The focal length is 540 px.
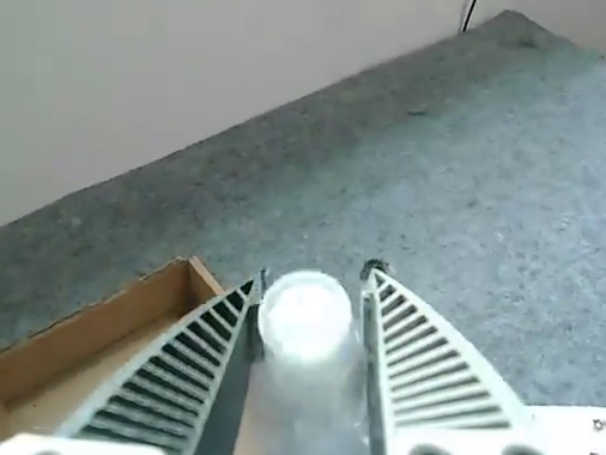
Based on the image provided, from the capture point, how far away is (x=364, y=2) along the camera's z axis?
1.780ft

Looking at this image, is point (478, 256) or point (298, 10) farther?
point (298, 10)

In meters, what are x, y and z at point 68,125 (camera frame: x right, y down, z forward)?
(-0.190, -0.083, 0.431)

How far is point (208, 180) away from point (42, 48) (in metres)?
0.167

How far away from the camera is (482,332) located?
0.363 m

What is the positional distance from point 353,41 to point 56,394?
1.407 feet

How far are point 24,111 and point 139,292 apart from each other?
17.6cm

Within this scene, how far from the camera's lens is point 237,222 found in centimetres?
44.1

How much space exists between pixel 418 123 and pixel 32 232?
36.1cm

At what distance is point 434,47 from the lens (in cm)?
62.8

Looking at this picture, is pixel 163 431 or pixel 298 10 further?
pixel 298 10

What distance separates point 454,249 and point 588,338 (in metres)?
0.104

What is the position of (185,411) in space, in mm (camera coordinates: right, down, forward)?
(-21, 32, 95)

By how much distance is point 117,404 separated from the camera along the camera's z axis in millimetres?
94

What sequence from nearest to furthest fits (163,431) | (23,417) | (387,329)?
1. (163,431)
2. (387,329)
3. (23,417)

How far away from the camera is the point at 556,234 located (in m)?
0.422

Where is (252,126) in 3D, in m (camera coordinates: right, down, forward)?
(-0.051, -0.101, 0.533)

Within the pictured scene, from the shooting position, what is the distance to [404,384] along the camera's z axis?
0.097 meters

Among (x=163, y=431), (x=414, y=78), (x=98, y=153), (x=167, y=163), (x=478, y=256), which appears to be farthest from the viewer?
(x=414, y=78)

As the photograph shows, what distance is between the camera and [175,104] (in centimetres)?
47.9

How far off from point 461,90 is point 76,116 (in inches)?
14.79

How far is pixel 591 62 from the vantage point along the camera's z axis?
590mm

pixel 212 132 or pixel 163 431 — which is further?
pixel 212 132
